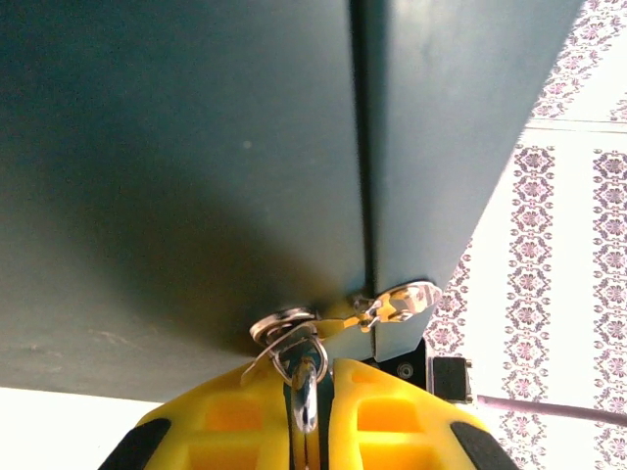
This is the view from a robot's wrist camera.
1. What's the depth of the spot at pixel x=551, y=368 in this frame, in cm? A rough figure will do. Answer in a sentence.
Measured from the camera, the spot at pixel x=551, y=368 is 63 cm away.
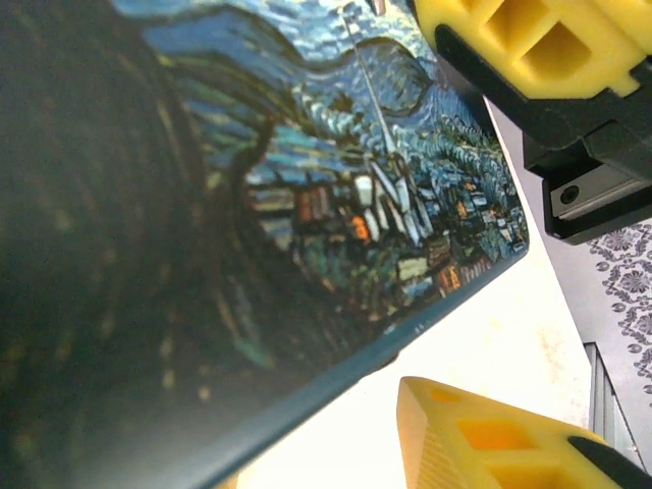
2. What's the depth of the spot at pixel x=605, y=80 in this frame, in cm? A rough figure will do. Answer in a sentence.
Measured from the camera, the spot at pixel x=605, y=80 is 8 cm away.
